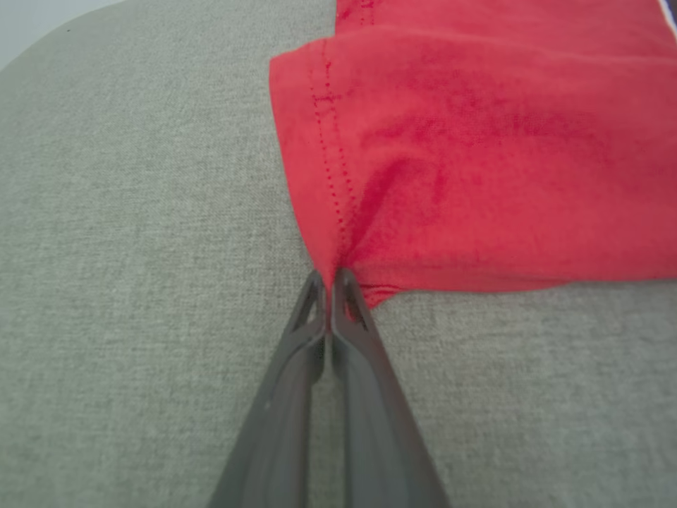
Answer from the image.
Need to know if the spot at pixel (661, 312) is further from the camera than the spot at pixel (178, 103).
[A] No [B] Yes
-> A
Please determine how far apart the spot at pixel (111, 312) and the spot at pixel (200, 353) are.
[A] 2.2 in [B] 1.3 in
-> B
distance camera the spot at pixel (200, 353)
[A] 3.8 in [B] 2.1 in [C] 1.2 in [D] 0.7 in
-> A
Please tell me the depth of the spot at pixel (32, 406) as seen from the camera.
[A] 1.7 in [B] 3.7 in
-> B
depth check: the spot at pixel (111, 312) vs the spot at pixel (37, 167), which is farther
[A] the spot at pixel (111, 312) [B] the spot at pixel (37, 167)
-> B
